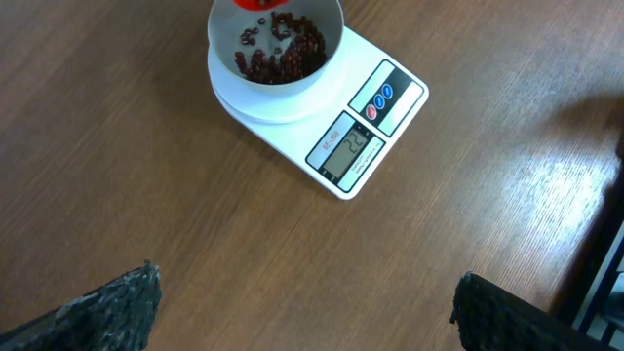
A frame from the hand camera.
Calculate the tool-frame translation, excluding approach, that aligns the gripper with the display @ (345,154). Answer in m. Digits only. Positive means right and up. 0.034, -0.050
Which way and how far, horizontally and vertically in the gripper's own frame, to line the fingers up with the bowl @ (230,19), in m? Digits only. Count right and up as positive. -0.079, 0.074
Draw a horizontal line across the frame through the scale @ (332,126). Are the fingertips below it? yes
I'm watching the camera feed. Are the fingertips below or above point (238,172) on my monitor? below
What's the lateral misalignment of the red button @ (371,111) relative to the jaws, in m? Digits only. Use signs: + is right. 0.062
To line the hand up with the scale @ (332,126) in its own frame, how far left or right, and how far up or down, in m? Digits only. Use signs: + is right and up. 0.021, -0.025
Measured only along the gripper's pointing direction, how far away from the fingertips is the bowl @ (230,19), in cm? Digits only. 26.8
